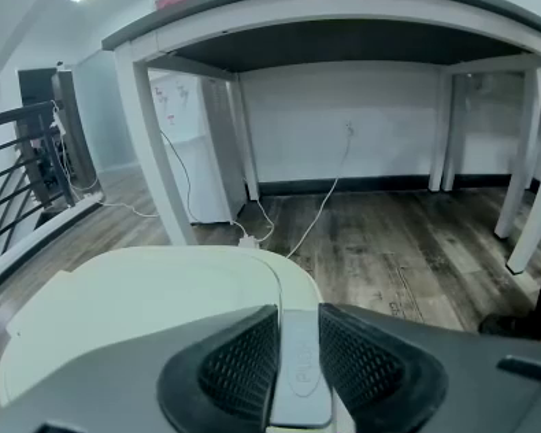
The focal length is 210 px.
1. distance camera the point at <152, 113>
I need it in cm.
42.5 centimeters
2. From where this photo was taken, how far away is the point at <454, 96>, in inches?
29.6 inches
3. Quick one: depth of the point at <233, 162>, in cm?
106.9 centimeters
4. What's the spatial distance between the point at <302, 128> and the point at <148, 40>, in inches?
33.7 inches
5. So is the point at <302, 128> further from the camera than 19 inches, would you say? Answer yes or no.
Yes
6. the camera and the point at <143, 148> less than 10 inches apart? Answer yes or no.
No
